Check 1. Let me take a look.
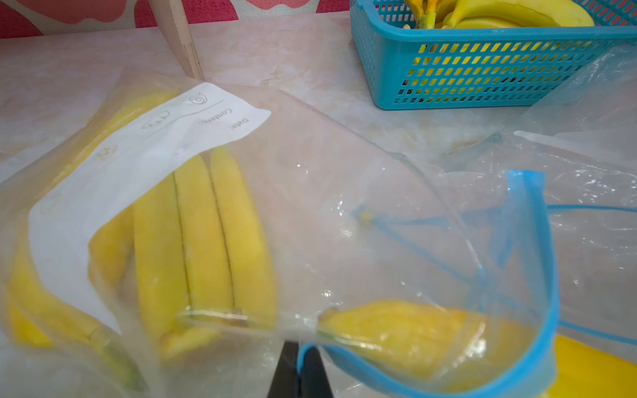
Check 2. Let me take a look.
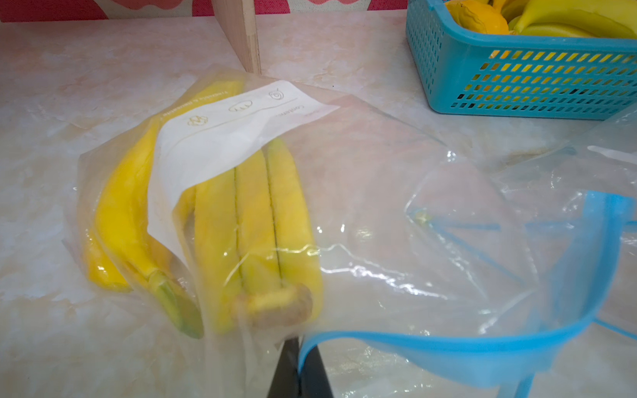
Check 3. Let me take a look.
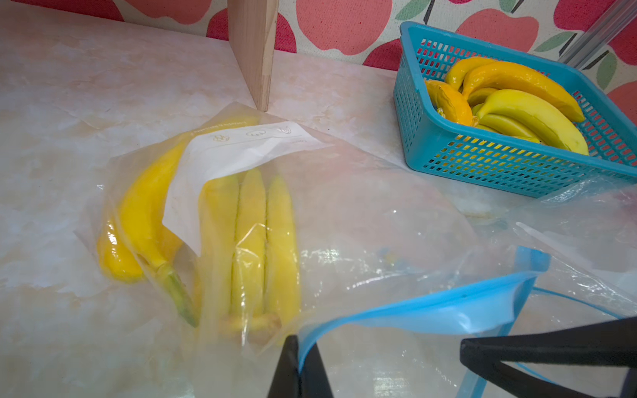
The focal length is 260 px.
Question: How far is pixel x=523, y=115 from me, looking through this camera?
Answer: Roughly 39.6 cm

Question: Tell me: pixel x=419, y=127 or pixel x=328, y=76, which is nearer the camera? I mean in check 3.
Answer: Pixel x=419, y=127

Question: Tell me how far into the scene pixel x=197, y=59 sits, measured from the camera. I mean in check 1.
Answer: Roughly 30.9 cm

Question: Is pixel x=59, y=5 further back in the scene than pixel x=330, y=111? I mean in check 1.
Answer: Yes

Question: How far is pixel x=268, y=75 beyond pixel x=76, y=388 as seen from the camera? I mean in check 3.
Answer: Roughly 17.5 cm

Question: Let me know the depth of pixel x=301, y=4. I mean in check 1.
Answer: Roughly 49.9 cm

